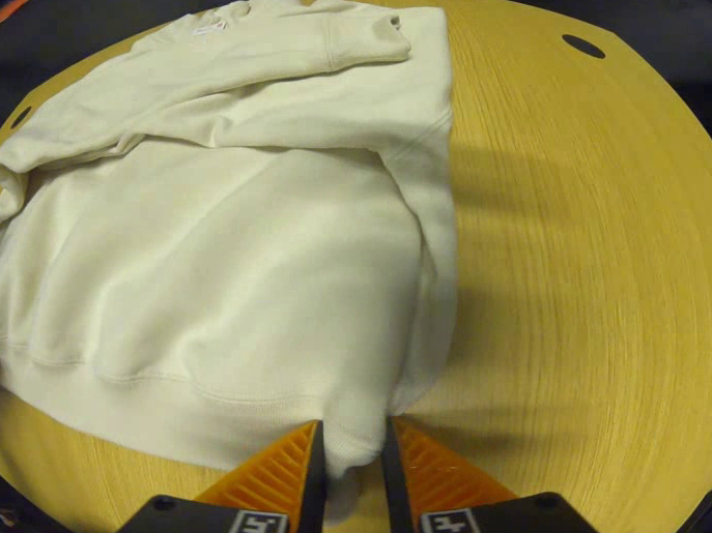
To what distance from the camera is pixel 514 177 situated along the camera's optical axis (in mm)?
178

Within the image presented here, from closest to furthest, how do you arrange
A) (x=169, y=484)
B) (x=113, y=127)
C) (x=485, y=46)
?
(x=169, y=484) < (x=113, y=127) < (x=485, y=46)

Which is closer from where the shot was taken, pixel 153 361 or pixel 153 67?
pixel 153 361

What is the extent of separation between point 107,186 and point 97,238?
2.11 inches

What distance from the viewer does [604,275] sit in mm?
153

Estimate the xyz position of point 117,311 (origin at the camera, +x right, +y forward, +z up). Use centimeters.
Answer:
(-13.2, 14.7, -2.6)

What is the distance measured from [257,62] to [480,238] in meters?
0.213

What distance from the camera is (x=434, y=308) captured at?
0.487 feet

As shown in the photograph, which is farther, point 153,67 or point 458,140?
point 153,67

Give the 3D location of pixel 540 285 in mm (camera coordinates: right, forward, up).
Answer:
(97, 155, -10)

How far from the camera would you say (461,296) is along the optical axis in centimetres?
15.7

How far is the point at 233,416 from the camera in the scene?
0.131 m

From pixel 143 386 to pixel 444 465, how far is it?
147mm

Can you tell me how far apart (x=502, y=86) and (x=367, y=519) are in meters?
0.334

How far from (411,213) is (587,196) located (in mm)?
123

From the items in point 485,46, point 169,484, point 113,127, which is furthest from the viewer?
point 485,46

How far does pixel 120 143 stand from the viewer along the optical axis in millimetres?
180

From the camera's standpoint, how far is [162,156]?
18.4 cm

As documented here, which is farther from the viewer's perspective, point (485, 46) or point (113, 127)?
point (485, 46)

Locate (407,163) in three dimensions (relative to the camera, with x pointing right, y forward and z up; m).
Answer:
(0.026, 0.161, 0.060)

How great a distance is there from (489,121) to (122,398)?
295mm

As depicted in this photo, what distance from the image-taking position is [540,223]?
167mm

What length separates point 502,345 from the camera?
0.147m
